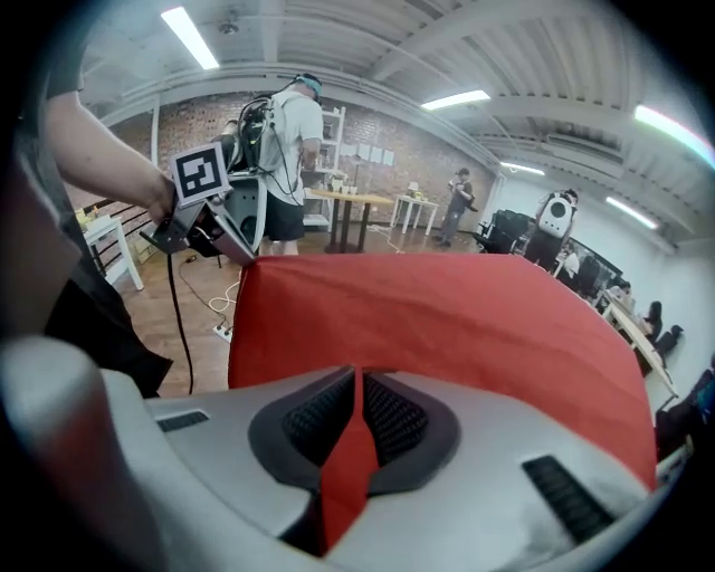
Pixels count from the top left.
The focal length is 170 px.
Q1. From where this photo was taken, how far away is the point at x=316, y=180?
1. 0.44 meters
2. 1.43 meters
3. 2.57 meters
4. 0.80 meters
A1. 3

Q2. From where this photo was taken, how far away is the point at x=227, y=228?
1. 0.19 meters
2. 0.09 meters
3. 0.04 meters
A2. 1

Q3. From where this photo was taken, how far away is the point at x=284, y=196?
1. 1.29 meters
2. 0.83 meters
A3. 2

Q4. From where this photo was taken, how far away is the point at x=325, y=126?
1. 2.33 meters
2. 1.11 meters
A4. 1

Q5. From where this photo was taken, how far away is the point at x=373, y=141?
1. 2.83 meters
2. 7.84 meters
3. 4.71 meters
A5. 1

